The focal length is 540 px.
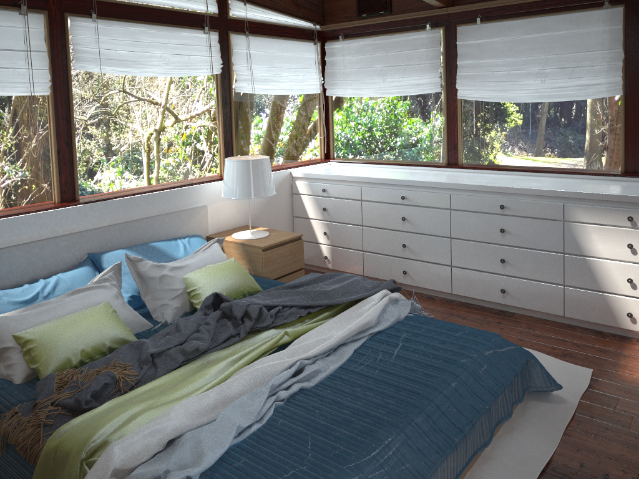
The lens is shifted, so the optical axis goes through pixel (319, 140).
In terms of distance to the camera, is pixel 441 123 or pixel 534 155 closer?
pixel 534 155

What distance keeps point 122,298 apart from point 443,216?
2258 millimetres

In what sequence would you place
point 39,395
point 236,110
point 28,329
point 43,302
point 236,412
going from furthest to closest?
point 236,110, point 43,302, point 28,329, point 39,395, point 236,412

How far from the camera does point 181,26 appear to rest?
13.4ft

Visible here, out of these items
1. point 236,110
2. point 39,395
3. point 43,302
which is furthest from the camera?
point 236,110

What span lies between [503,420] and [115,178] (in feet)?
9.00

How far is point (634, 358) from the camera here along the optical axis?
3.05 meters

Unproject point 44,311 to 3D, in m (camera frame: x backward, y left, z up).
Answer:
(-2.67, 1.35, -0.84)

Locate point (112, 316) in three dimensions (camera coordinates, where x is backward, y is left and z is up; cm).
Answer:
(-271, 103, -88)

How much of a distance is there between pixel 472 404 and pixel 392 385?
0.33 meters

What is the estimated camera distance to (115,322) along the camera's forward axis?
106 inches

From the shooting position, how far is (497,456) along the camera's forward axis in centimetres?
223

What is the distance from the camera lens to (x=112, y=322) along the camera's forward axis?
2.67 meters

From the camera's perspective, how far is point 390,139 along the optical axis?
199 inches

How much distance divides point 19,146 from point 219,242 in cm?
141

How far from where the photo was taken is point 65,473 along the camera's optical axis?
1.81 metres

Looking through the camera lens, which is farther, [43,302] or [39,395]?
[43,302]

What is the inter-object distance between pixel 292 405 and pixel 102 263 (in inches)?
67.5

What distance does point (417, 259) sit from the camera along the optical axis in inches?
164

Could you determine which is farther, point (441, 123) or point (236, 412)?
point (441, 123)

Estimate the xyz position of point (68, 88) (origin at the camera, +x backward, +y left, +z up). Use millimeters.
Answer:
(-3439, 1586, 328)

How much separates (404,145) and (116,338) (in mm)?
3079

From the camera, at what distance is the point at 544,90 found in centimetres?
410
